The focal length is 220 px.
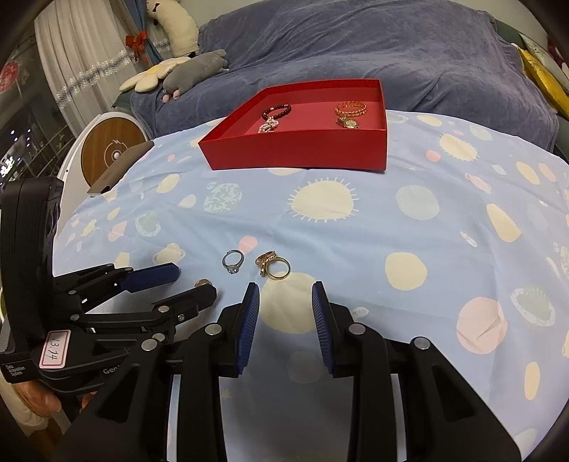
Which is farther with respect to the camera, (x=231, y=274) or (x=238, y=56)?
(x=238, y=56)

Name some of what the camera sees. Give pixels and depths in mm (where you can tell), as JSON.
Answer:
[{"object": "earring", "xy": [203, 283]}, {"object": "silver ring", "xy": [233, 261]}, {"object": "brown pouch", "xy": [119, 167], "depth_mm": 444}, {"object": "blue-covered sofa", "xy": [356, 46]}]

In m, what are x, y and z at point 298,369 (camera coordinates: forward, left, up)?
(0.121, -0.009, -0.090)

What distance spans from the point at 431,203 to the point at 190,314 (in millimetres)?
225

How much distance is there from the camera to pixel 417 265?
14.6cm

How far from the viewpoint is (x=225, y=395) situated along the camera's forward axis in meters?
0.115

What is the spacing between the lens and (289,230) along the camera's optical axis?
7.69 inches

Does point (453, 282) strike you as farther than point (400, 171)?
No

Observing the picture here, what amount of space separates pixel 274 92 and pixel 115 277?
0.437 meters

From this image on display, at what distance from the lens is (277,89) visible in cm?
39.0

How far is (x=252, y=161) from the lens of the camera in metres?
0.267

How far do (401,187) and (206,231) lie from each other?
20.7 cm

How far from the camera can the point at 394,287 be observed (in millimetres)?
141

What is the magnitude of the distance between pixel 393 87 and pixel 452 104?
230 mm

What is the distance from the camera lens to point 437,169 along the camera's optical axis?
0.660 ft

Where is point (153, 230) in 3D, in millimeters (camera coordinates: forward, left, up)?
(247, 170, 0)

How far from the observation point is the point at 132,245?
241 mm

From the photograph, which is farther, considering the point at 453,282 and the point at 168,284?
the point at 168,284
